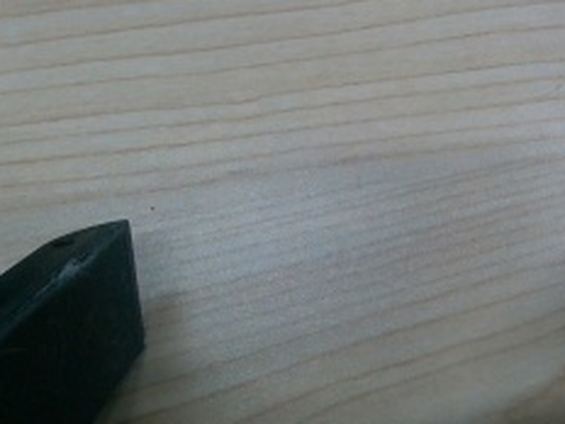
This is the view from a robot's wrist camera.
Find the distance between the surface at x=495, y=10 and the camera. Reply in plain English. Close to 13.0 cm.
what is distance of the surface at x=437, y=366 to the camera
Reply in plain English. Depth: 9.5 cm.
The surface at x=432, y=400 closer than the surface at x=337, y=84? Yep
